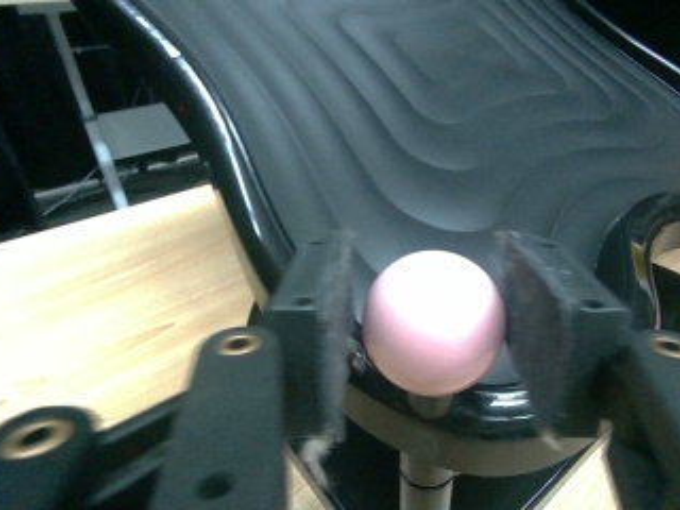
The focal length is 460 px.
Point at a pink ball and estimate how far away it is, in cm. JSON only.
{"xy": [432, 317], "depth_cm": 8.2}
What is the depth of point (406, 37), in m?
0.22
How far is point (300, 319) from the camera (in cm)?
7.2
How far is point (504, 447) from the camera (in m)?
0.10
